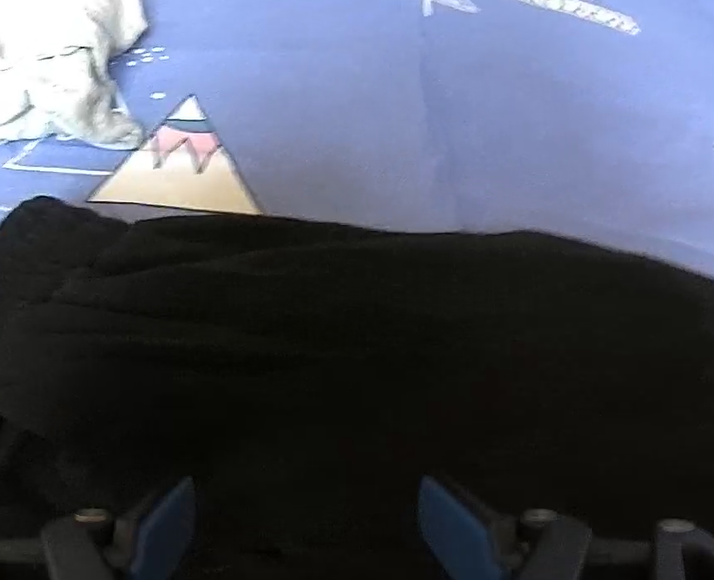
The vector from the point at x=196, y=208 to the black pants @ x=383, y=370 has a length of 5.3 inches.
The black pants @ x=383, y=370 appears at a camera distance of 7.4 inches.
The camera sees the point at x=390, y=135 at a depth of 13.0 inches.
